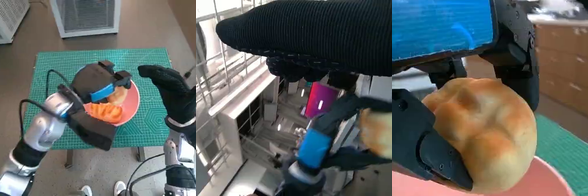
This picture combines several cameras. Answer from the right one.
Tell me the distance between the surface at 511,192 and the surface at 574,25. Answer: 200 centimetres
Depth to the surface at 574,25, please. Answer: 197 centimetres
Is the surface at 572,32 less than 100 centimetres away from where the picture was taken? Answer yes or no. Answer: No
